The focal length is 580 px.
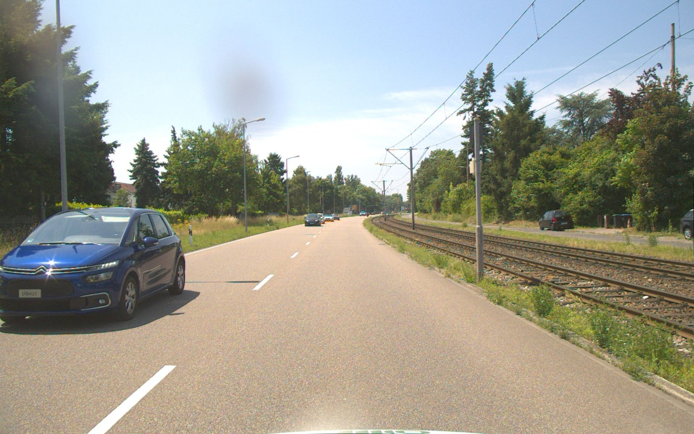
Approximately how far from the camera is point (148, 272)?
9.17m

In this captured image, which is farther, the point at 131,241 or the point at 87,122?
the point at 87,122

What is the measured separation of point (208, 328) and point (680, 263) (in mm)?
13635

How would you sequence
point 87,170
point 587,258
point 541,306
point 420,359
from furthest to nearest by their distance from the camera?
1. point 87,170
2. point 587,258
3. point 541,306
4. point 420,359

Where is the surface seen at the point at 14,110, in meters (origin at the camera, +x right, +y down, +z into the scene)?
(-13.49, -3.92, 23.29)

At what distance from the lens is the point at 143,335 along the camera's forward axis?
24.5 feet

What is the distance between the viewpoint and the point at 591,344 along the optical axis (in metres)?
6.74

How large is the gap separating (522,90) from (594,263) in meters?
51.5

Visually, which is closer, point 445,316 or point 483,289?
point 445,316

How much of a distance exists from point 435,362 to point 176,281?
20.8ft

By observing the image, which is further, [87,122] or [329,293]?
[87,122]

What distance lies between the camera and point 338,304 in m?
9.78

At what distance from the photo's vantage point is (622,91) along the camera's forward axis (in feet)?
157

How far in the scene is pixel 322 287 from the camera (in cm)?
1225

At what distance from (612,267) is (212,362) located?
12.5 metres

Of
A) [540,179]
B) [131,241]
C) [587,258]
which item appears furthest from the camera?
[540,179]

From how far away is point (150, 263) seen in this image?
9476mm

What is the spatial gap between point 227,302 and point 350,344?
12.8ft

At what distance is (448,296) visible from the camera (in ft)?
35.9

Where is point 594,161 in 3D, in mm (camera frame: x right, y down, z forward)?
(17812, -3641, 43024)

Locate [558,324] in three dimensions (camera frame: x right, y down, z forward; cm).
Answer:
(265, 136, 750)

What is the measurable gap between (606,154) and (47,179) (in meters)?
36.8

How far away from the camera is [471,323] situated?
823 cm
